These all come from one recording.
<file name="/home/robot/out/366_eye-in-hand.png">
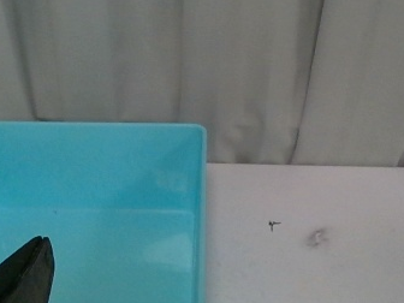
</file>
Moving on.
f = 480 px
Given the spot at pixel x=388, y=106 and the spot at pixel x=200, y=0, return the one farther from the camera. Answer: The spot at pixel x=388, y=106 is the more distant one.
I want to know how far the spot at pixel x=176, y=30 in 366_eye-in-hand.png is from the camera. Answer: I'd estimate 49.0 cm.
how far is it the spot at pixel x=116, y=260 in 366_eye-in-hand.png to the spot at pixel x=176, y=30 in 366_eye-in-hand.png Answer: The distance is about 23.6 cm.
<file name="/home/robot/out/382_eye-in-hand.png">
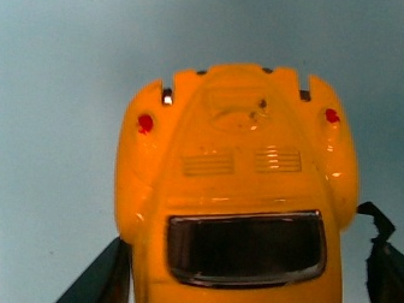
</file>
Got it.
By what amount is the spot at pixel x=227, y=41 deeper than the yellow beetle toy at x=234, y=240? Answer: My estimate is 9.6 cm.
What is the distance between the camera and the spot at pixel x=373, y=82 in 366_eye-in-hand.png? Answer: Somewhere near 50.4 cm.
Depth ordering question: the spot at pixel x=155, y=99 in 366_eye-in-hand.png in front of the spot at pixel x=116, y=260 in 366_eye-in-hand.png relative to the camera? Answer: no
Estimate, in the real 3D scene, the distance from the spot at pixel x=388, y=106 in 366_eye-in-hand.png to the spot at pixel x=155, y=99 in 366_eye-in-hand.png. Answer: Around 25.7 cm.
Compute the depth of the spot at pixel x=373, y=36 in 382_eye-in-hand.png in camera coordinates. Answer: The depth is 16.5 cm.
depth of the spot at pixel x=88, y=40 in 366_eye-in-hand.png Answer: That's 49.1 cm.
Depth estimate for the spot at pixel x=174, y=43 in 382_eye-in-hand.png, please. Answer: Roughly 18.0 cm.
